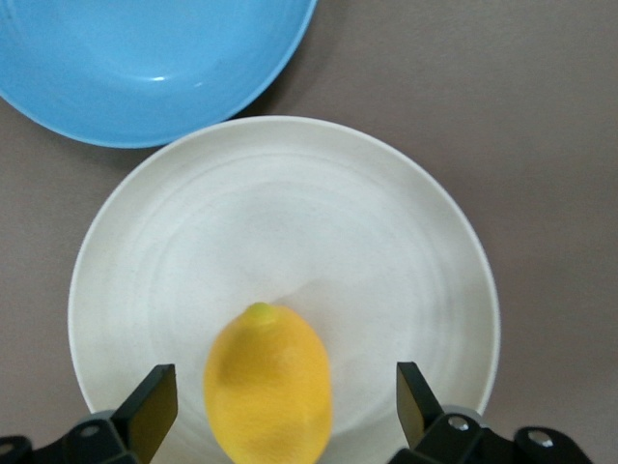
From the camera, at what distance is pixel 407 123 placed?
211mm

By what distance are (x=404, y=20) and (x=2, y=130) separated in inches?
9.74

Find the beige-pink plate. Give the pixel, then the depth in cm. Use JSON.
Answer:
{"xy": [386, 242], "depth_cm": 20.6}

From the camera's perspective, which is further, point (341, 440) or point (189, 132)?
point (341, 440)

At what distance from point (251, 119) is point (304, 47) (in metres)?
0.061

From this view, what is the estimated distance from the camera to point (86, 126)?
0.200 meters

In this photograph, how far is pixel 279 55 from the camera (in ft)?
0.618

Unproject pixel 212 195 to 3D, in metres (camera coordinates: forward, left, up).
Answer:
(0.210, 0.055, 0.021)

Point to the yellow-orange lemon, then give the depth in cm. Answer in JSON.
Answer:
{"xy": [268, 382], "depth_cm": 17.2}

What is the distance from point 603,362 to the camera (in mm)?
220

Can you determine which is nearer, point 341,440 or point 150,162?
point 150,162

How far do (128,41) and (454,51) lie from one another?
7.27 inches

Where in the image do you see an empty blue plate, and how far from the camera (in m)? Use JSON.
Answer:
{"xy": [145, 58], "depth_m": 0.213}

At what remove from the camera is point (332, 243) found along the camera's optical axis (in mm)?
212

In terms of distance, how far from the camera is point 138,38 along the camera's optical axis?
21.3 cm

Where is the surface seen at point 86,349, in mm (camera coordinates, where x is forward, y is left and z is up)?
(203, 123, -64)

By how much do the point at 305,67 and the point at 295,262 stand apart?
11.1 cm

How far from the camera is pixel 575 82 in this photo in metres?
0.203

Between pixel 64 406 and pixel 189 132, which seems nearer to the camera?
pixel 189 132

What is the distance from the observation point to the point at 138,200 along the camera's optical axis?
0.199 m
